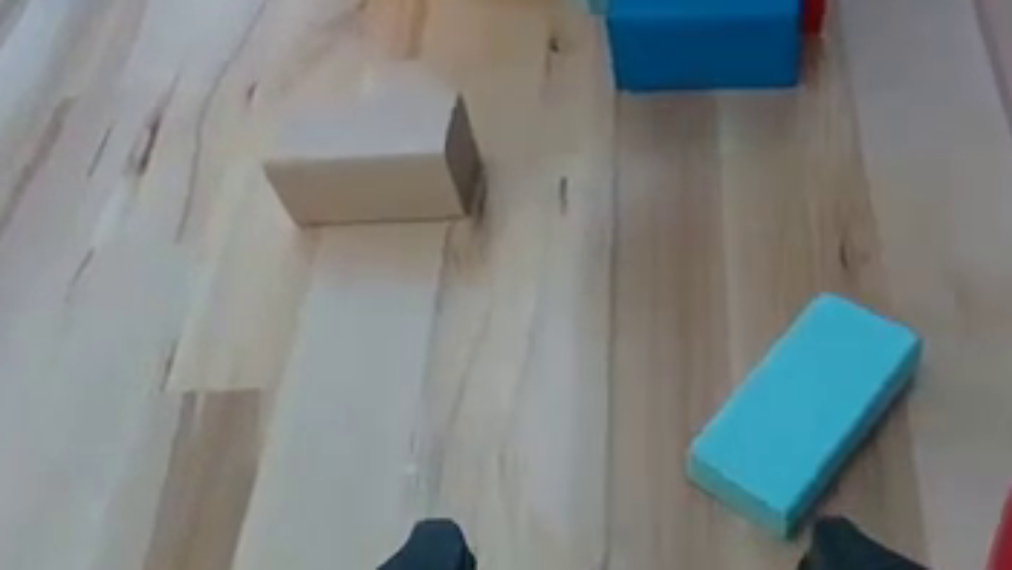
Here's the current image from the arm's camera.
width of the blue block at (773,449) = 1.2 in
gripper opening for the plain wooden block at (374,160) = 1.6 in
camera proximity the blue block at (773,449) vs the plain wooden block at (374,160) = The blue block
